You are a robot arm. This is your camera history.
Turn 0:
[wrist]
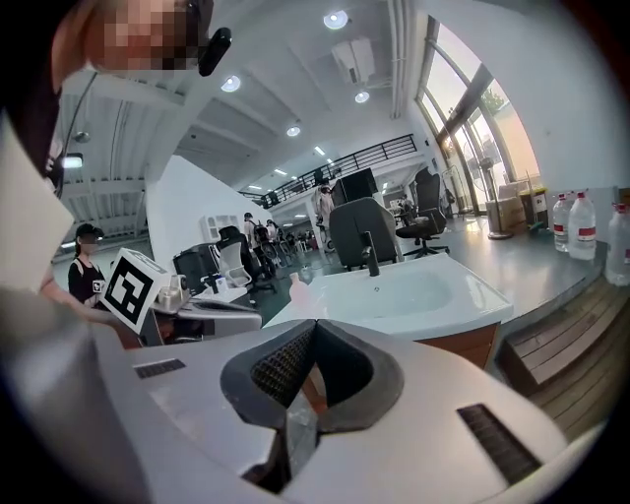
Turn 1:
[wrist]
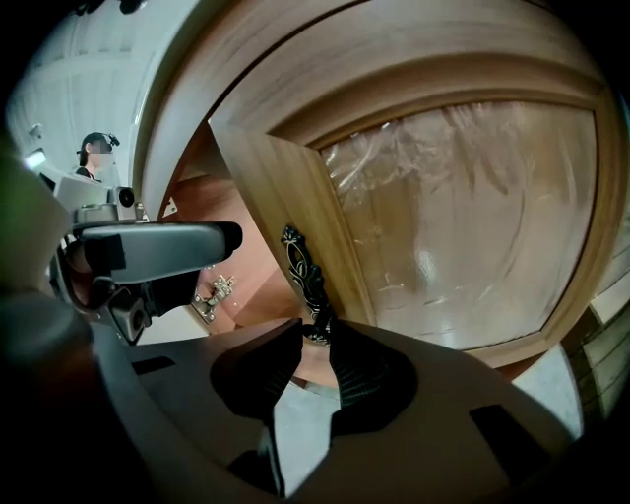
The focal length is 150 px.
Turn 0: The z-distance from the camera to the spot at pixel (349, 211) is 36.0in.
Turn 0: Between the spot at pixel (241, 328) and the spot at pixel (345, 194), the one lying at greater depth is the spot at pixel (345, 194).
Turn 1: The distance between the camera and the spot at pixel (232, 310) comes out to 12.1in.
